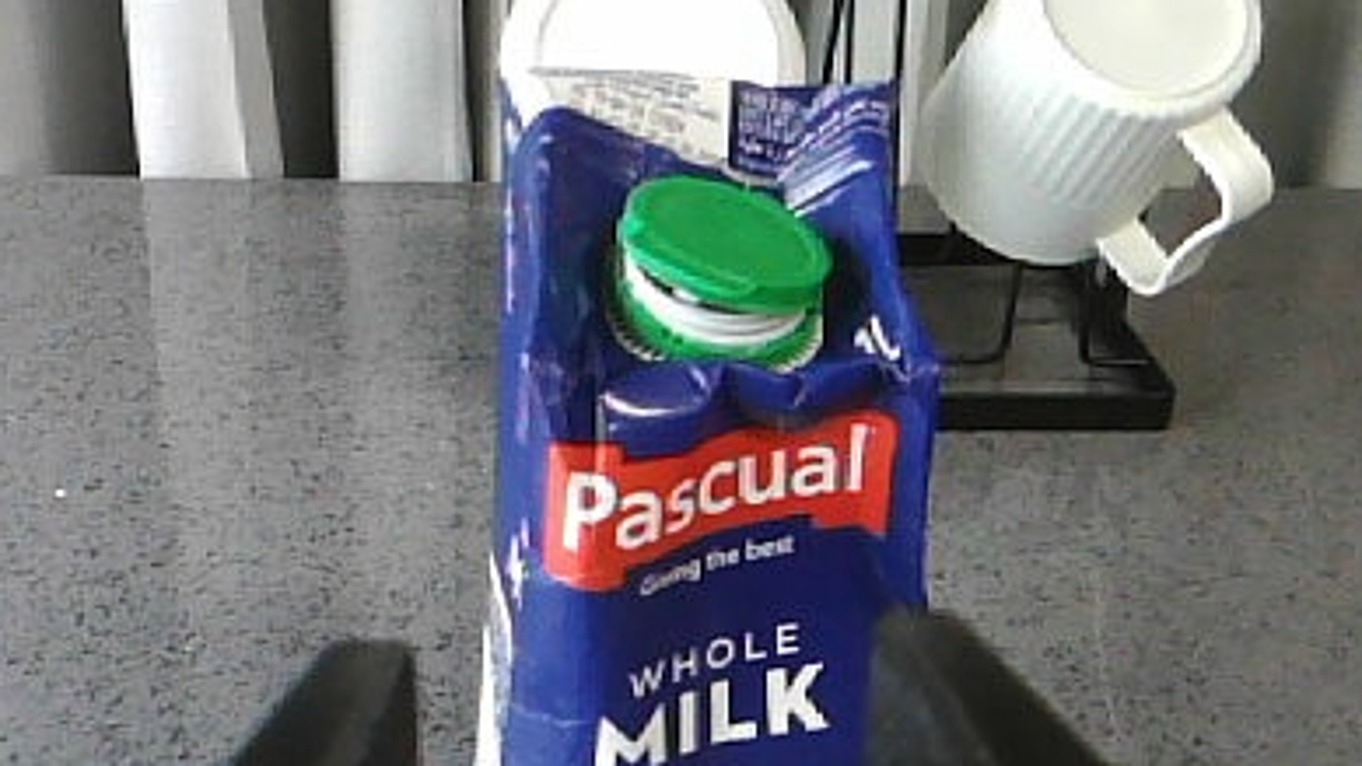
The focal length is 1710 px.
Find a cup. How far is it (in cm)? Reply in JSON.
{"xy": [1115, 43], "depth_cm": 49.0}
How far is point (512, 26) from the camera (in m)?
0.476
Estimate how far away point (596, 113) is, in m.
0.259
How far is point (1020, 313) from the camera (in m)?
0.638
